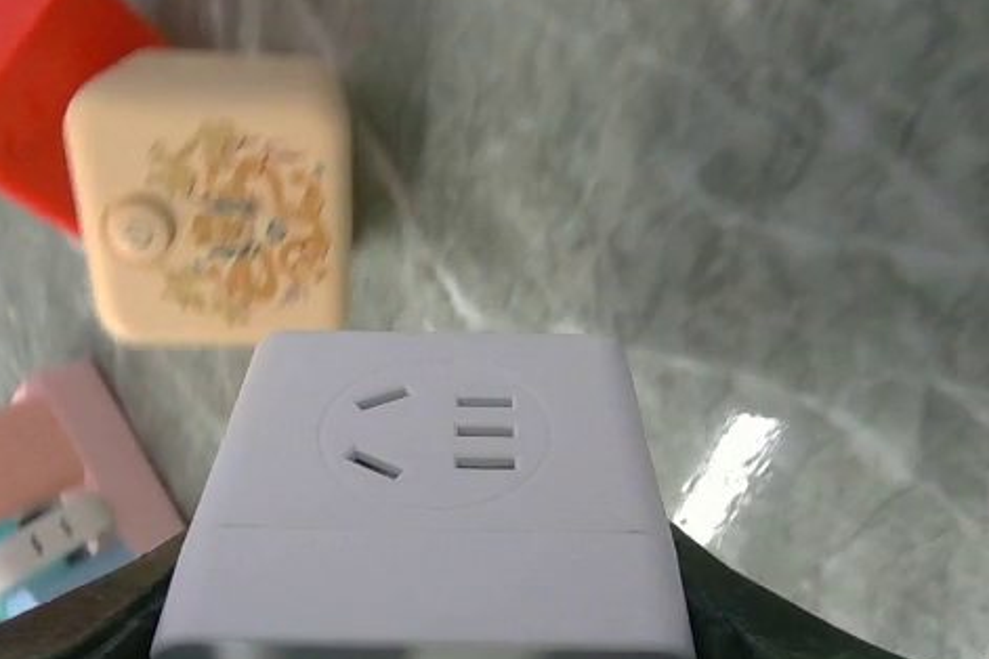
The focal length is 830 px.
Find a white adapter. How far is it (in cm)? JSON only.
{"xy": [423, 653], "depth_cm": 8.6}
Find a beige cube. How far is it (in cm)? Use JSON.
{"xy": [208, 156], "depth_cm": 16.7}
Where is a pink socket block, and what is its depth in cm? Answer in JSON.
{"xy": [7, 460], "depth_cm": 32.8}
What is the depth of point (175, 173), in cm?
16.8
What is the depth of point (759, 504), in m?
0.186
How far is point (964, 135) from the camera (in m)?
0.137
